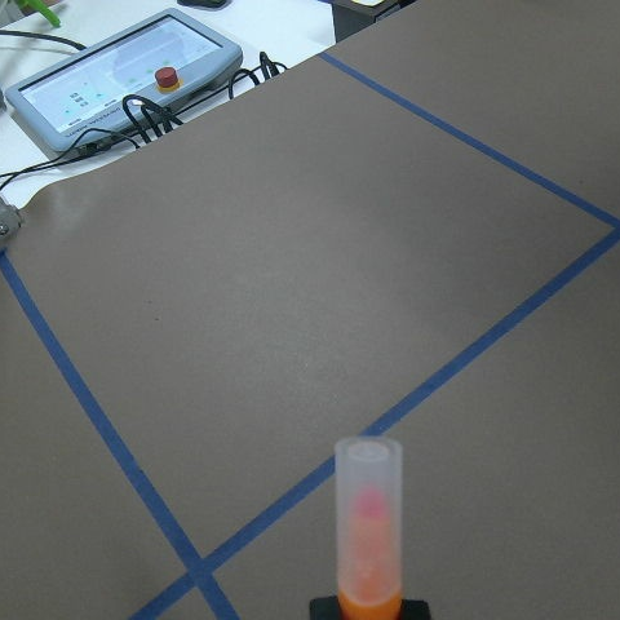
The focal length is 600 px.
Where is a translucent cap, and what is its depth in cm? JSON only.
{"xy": [370, 461], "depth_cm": 15.6}
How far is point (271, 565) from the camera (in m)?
0.35
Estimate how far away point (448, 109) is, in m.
0.59
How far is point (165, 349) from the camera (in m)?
0.45
